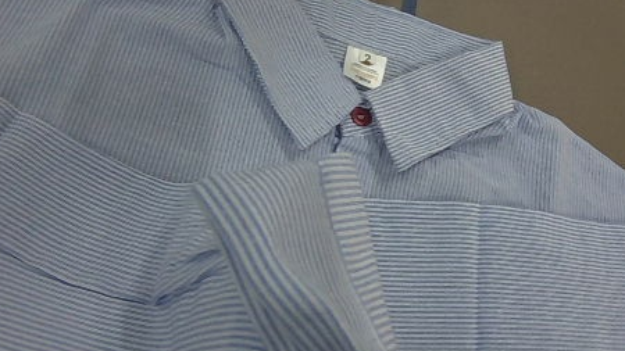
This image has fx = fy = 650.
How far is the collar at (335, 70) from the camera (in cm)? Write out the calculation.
Physical size ~ 15.4 cm
Opposite edges: (239, 35), (484, 126)
Size in pixels = sqrt((484 - 239)**2 + (126 - 35)**2) = 261 px
Depth = focal length * physical size / size in pixels = 650 * 15.4 / 261 = 38.4 cm
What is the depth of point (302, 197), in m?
0.20
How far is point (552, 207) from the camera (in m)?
0.40
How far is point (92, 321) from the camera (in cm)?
28.7
